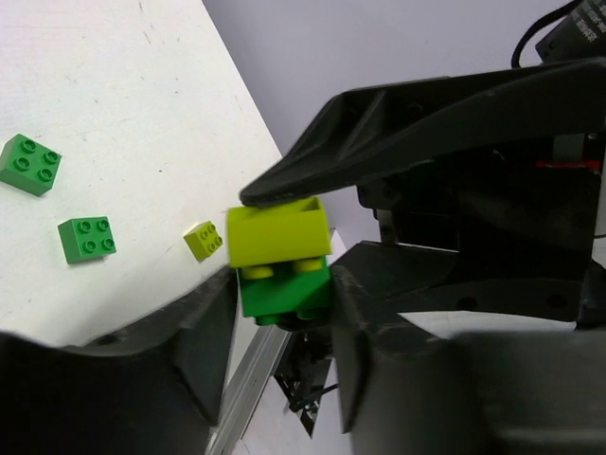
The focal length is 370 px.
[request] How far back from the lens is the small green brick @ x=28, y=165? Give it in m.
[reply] 0.26
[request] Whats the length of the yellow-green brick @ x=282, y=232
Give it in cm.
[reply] 3
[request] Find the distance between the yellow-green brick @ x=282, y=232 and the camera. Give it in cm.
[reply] 12
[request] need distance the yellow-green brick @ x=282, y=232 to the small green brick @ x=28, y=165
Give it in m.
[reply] 0.24
